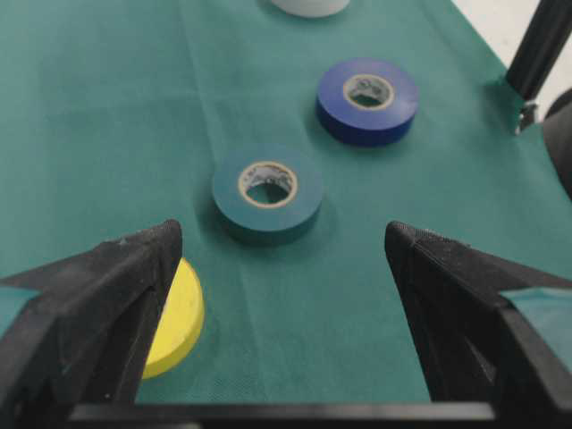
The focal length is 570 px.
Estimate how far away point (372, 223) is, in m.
0.371
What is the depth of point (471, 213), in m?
0.380
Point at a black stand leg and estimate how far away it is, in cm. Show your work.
Pixel: (536, 46)
Opposite edges: (515, 54), (552, 70)
Size in pixels = sqrt((552 - 515)^2 + (70 - 54)^2) = 40 px
True size: about 2.7 cm
Depth = focal length * true size / size in pixels = 570 * 2.7 / 40 = 38.5 cm
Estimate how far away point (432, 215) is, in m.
0.377
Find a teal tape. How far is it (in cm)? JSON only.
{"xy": [268, 195], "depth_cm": 38.0}
